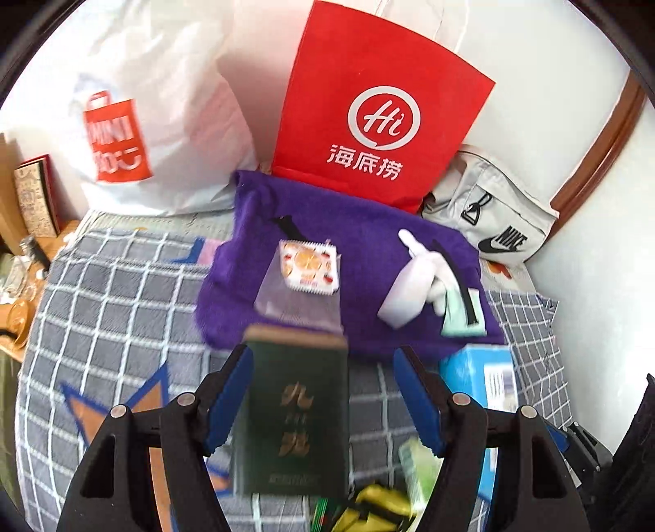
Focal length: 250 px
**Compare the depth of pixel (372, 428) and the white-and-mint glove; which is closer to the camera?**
pixel (372, 428)

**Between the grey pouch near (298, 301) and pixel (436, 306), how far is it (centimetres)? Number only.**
18.0

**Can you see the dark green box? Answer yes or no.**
yes

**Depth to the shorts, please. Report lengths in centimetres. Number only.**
not in view

